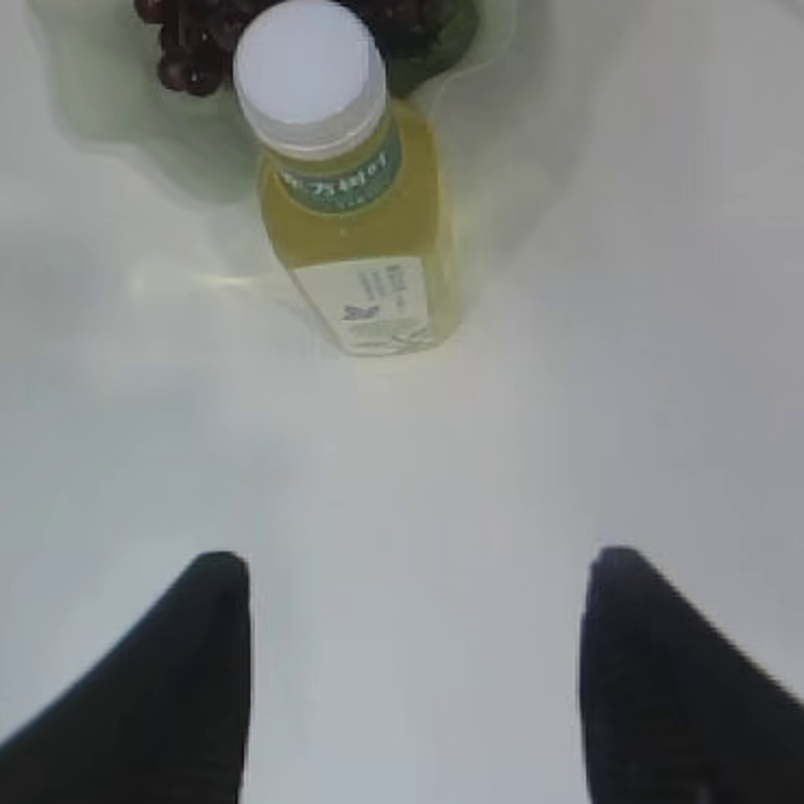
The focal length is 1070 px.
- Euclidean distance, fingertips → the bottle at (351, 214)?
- Close to 22.8 cm.
